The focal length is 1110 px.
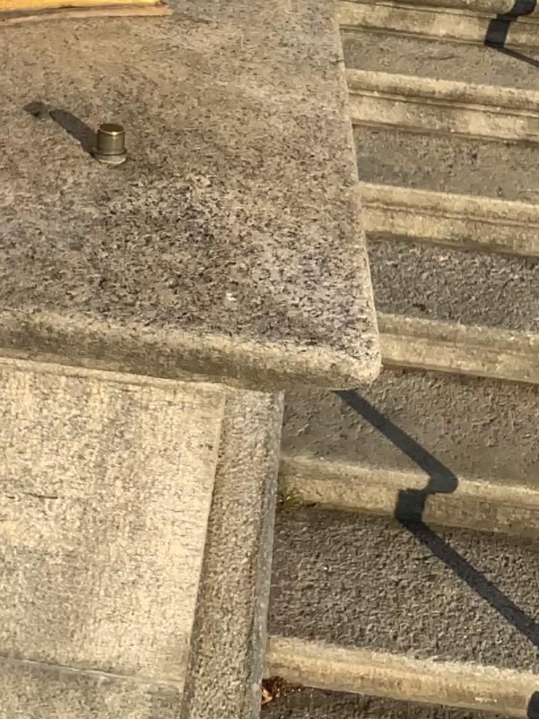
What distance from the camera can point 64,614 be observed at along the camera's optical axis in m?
1.24

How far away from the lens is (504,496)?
81.2 inches

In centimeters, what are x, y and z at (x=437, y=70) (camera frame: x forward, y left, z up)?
(268, -41, 71)

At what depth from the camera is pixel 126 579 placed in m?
1.21

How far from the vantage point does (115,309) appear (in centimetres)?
91

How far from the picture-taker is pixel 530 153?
8.43ft

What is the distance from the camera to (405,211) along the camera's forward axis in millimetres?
2403

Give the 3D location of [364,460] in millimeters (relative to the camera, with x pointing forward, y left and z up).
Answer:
(2087, -175, -183)

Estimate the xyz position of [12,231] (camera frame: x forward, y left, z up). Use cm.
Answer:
(98, 23, 11)

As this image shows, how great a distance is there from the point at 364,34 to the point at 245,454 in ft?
5.81

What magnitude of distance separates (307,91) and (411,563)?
0.95 m

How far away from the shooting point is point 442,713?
192cm

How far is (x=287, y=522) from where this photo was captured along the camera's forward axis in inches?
81.7

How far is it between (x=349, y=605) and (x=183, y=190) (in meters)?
1.01

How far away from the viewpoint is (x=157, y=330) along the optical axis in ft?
2.99
